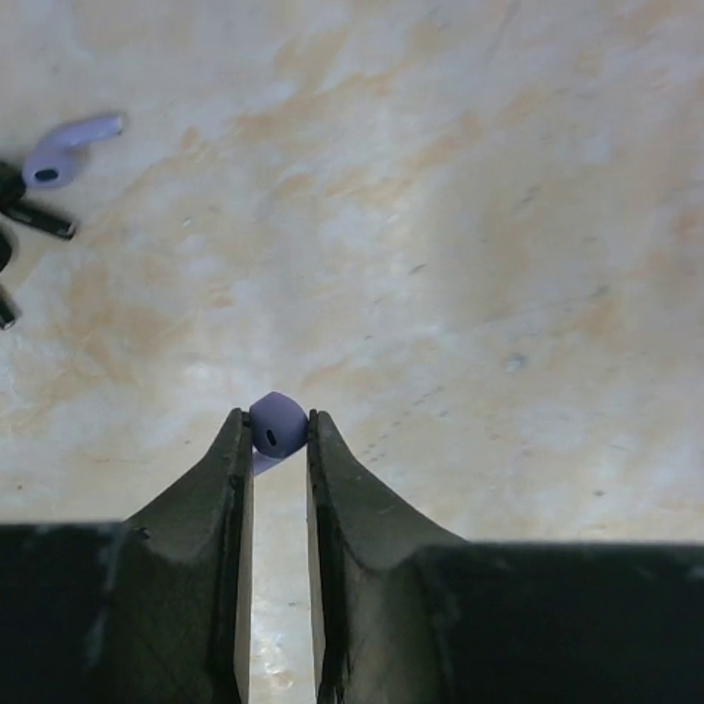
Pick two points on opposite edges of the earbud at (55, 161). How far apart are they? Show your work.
Physical size ≈ 3.0 cm
Endpoints: (30, 187), (100, 116)
Size in pixels = √((100 − 30)² + (187 − 116)²) = 100 px
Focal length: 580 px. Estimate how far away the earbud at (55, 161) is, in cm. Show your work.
Distance from the camera = focal length × physical size / size in pixels = 580 × 3.0 / 100 = 17.4 cm
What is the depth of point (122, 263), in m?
0.19
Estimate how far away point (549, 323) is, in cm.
22.8
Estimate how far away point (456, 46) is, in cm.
18.3
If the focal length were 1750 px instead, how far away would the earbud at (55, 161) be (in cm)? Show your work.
Distance from the camera = focal length × physical size / size in pixels = 1750 × 3.0 / 100 = 52.5 cm
